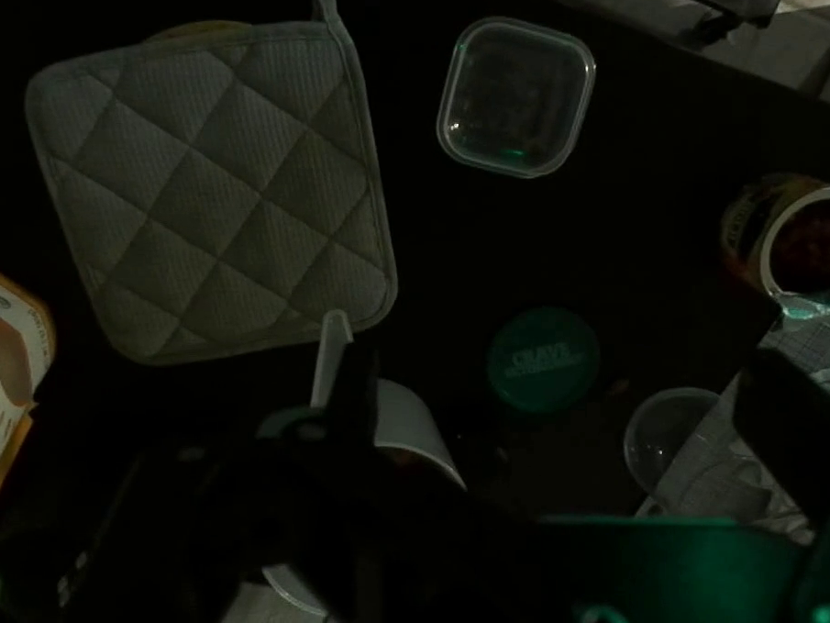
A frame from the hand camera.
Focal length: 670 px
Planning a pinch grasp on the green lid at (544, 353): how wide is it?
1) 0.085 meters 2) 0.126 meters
1
